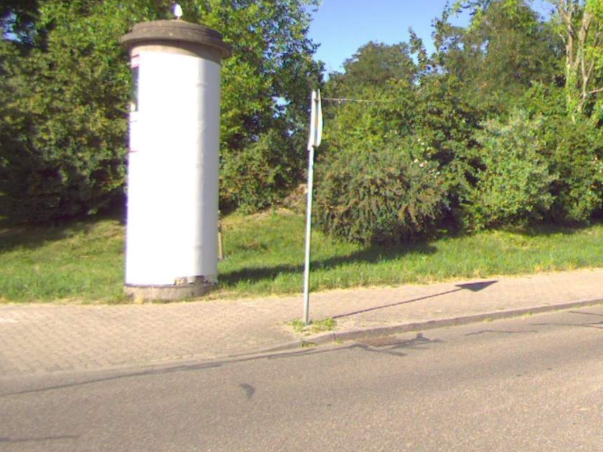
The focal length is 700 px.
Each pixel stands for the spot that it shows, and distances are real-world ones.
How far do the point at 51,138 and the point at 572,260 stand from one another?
46.6ft

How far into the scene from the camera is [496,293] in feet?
36.7

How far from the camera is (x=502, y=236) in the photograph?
18233 millimetres

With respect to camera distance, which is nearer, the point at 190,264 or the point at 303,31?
the point at 190,264

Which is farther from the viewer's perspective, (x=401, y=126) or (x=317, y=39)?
(x=317, y=39)

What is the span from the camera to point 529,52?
42.8 metres

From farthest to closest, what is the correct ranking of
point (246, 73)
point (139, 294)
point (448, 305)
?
point (246, 73) → point (139, 294) → point (448, 305)

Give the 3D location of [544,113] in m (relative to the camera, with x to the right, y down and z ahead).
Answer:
(7.65, -3.41, 20.96)

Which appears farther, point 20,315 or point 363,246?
point 363,246

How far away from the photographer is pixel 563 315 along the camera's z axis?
9.58 metres

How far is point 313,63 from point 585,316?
7082 centimetres

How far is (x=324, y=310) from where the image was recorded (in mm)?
9643

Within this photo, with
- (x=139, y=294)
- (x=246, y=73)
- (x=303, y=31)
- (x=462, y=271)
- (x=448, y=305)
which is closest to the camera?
(x=448, y=305)

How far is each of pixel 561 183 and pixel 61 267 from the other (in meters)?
13.5

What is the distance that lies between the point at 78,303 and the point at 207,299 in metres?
1.76

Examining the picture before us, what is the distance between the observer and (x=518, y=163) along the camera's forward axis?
17687 millimetres

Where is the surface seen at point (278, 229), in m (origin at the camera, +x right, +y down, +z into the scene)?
(-0.53, 0.08, 18.59)

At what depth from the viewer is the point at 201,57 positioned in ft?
37.0

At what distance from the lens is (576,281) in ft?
41.7

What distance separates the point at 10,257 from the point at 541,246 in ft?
40.3

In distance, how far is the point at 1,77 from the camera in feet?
84.2

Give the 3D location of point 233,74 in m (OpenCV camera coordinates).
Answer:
(-1.77, -3.92, 19.35)

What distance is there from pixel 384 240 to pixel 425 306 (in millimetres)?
7343
